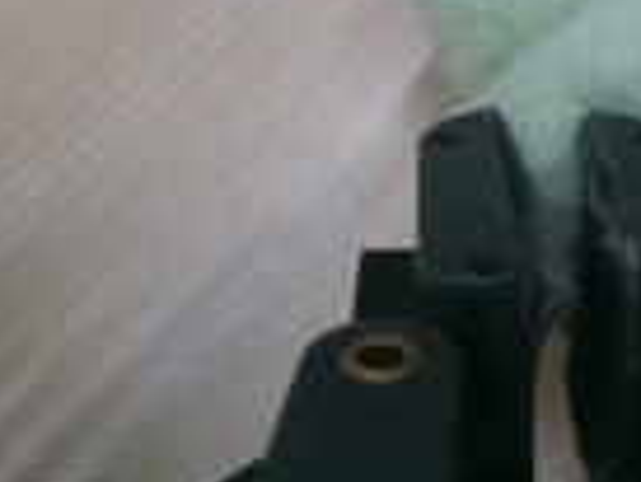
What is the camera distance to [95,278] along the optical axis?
130 mm

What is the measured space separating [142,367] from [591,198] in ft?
0.201

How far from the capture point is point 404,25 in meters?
0.141

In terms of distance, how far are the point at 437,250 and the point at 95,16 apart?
84 millimetres

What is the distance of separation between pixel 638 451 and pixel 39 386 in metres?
0.075

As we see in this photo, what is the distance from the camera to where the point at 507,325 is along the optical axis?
0.074 m

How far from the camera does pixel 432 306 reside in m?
0.075

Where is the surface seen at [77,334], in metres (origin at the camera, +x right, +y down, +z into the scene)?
(-0.028, 0.011, 0.127)

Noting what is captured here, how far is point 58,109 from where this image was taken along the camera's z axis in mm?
139

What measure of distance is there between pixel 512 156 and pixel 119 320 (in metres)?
0.056

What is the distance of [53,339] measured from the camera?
127mm

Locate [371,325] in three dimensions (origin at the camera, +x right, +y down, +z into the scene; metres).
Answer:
(0.004, 0.006, 0.074)

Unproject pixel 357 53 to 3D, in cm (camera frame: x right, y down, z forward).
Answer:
(0.5, -2.6, 14.0)

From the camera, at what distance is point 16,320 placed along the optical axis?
12.9cm

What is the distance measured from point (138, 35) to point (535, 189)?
71 mm

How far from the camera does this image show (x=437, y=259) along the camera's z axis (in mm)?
77

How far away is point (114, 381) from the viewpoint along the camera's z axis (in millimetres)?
125
